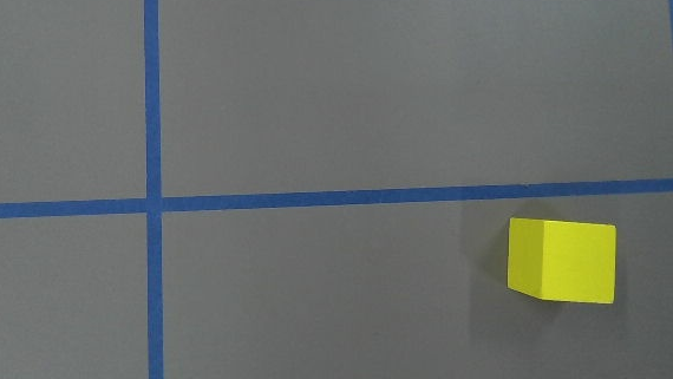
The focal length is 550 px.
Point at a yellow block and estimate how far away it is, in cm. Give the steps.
Position in the image: (560, 260)
Endpoints: (559, 300), (564, 222)
Apparent size = sqrt((564 - 559)**2 + (300 - 222)**2) = 78 px
Actual size ~ 5.0 cm
Distance from the camera = focal length * actual size / apparent size = 550 * 5.0 / 78 = 35.3 cm
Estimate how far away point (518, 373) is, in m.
0.393
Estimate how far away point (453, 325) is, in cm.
39.2
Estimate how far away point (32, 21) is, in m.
0.383
